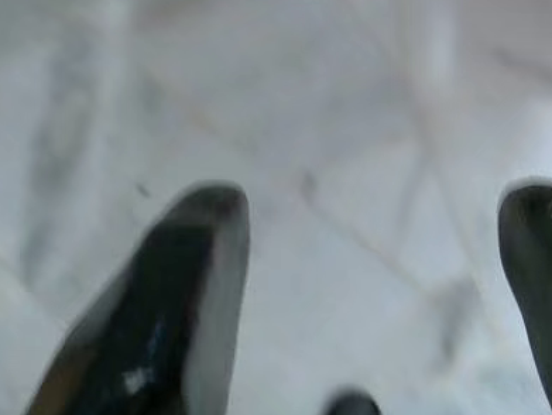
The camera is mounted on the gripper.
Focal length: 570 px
Which of the surface at <376, 201> or the surface at <86, 110> is the shorter distance from the camera? Answer: the surface at <376, 201>
the surface at <253, 55> further from lens than the surface at <182, 307>
True or false? Answer: true
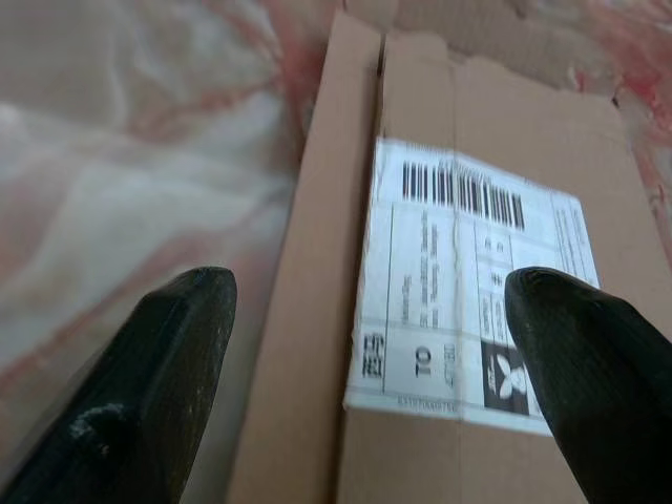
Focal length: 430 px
Which of the surface at <16, 229> or the surface at <223, 82> is the shorter distance from the camera? Answer: the surface at <16, 229>
the surface at <384, 447> further from lens than the surface at <580, 53>
True or false? Answer: false
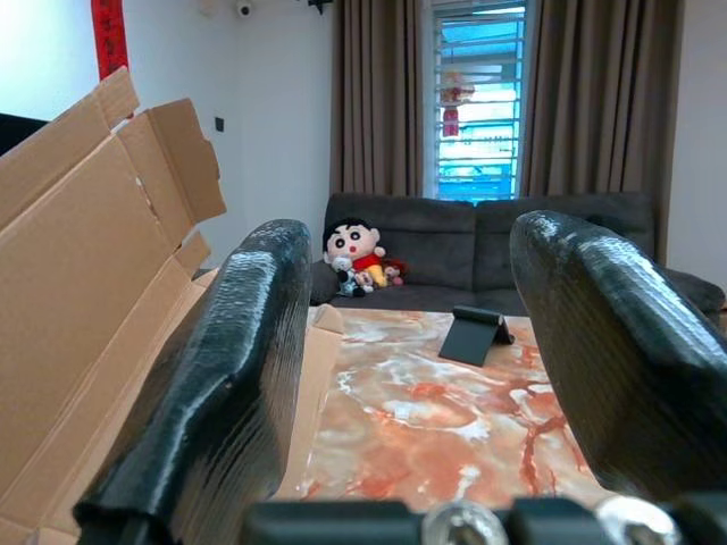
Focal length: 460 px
Which of the surface at <90, 413> or the surface at <314, 459> is the shorter distance from the camera? Answer: the surface at <90, 413>
the surface at <149, 330> further from lens than the surface at <49, 413>
True or false? Answer: true
